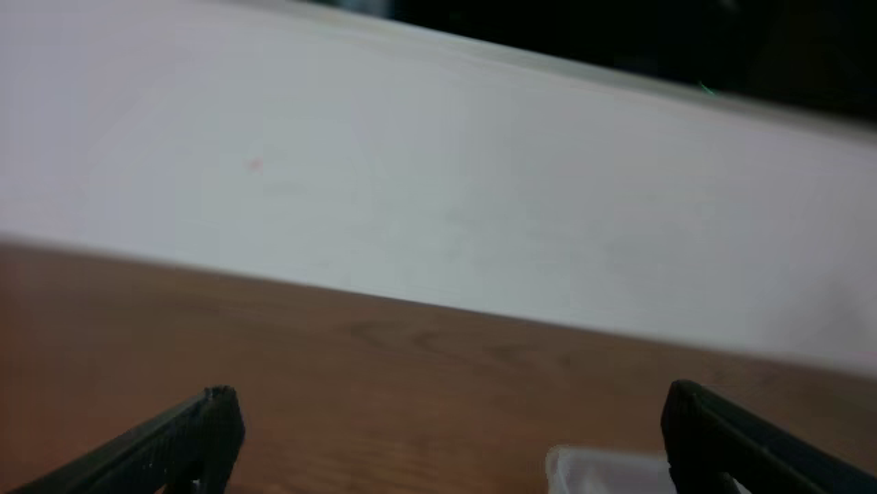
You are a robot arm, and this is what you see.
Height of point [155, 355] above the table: 0.00m
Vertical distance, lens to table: 0.33m
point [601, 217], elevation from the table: 0.18m
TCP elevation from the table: 0.26m
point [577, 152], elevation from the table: 0.27m
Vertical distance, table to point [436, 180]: 0.19m
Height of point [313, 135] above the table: 0.22m
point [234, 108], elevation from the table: 0.24m
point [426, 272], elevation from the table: 0.05m
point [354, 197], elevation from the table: 0.15m
